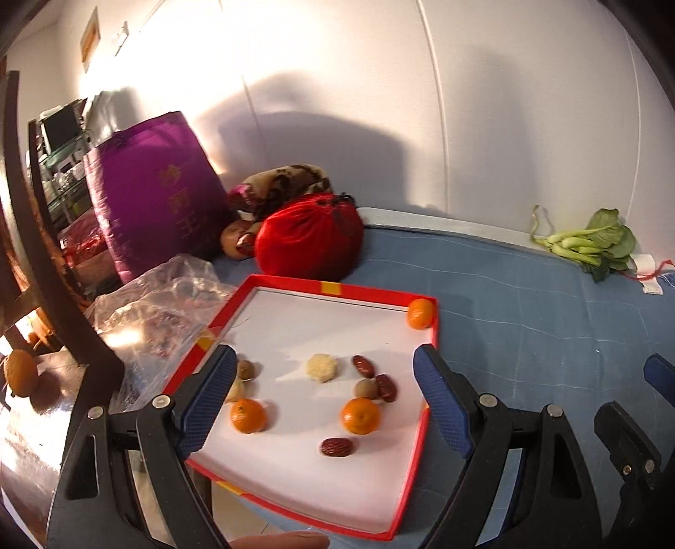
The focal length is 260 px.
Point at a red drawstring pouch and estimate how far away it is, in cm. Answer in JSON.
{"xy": [312, 239], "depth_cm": 35.2}
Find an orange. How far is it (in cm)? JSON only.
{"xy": [359, 416], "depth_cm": 19.4}
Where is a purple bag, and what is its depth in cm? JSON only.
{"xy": [158, 195], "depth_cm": 35.6}
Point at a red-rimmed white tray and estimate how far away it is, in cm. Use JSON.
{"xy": [275, 321], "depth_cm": 32.7}
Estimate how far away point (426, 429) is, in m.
0.197
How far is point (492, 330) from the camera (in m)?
0.256
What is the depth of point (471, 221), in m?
0.420
